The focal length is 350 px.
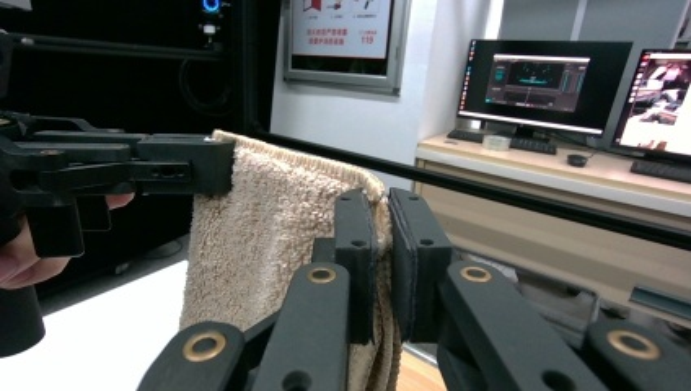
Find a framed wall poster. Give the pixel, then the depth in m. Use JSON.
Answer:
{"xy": [343, 38], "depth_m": 1.494}

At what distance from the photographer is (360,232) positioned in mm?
84

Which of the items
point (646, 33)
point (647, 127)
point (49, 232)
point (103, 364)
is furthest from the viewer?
point (646, 33)

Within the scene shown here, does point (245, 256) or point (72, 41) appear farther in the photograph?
point (72, 41)

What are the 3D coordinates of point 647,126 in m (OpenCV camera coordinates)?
(1.098, -0.254, 1.268)

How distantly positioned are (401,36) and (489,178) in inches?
24.86

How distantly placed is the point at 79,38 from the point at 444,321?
1.47 meters

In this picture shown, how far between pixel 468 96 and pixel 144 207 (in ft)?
5.16

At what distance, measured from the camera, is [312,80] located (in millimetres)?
1639

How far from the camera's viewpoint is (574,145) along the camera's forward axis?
5.043 ft

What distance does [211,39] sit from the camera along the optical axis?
56.53 inches

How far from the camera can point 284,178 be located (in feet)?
0.47

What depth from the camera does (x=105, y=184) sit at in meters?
0.14

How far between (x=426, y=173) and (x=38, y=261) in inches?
40.85

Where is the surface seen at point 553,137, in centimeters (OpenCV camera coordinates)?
(96.4, -27.1, 161.9)

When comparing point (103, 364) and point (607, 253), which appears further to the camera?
point (607, 253)

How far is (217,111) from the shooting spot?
5.180ft

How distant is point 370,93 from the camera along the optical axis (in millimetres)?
1490
